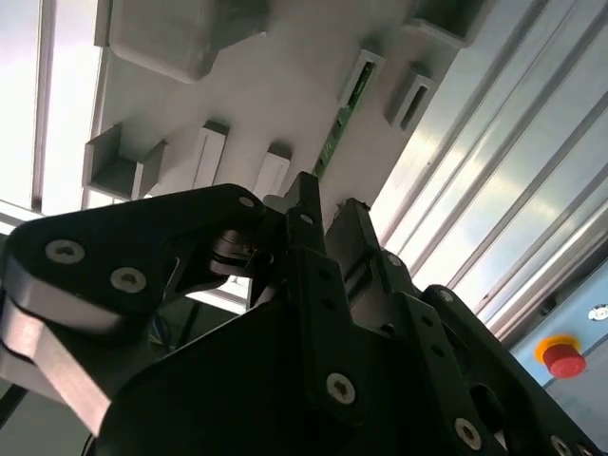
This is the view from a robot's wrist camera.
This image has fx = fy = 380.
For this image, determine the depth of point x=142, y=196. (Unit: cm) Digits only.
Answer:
26.1
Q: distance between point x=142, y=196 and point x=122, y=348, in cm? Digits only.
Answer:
21.1
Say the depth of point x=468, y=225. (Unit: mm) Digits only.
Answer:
305
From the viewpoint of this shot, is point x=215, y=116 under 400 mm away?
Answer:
yes
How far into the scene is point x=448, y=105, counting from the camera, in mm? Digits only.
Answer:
256
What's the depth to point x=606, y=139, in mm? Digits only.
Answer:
263
